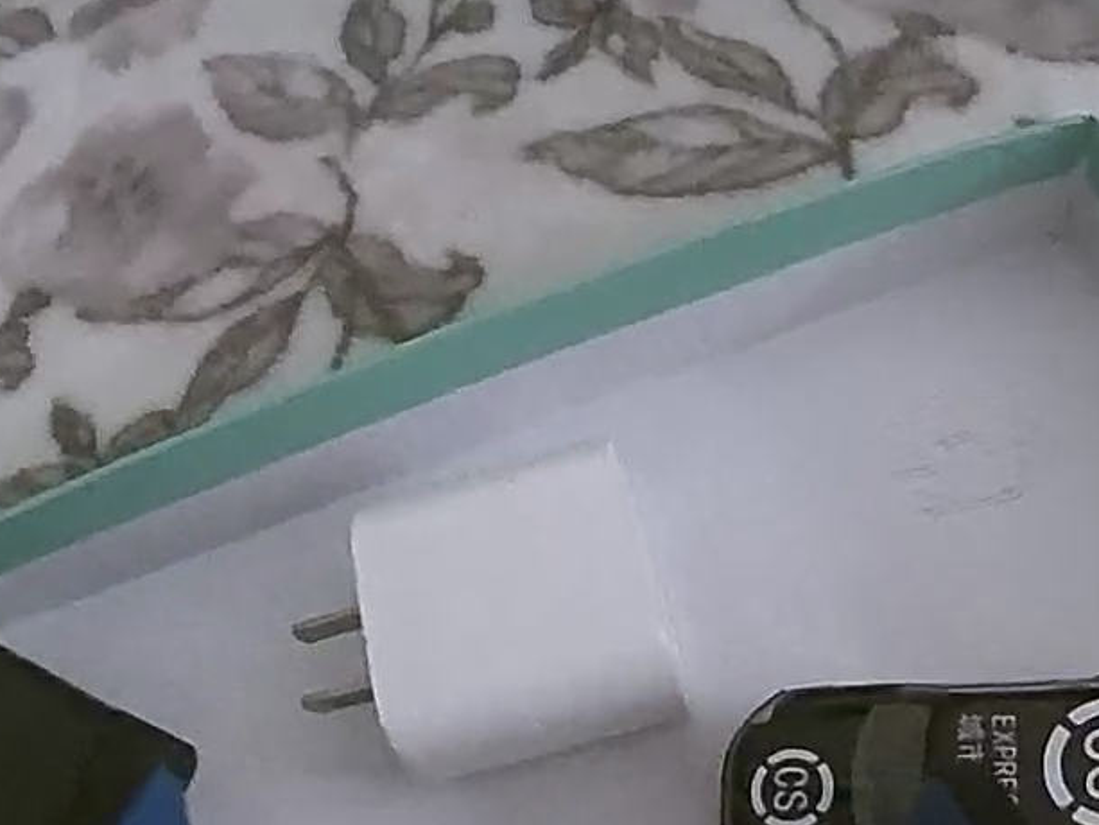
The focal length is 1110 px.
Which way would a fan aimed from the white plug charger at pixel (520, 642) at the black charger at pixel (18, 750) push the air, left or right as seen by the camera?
left
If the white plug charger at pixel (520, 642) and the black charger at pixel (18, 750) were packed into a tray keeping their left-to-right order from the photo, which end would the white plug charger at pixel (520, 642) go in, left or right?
right
